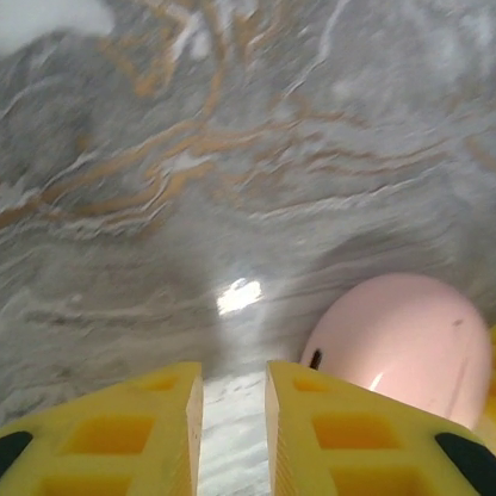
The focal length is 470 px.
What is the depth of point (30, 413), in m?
0.087
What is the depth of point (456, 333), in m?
0.102
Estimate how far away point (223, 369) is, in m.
0.103
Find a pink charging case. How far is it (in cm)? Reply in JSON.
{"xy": [404, 338], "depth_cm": 9.8}
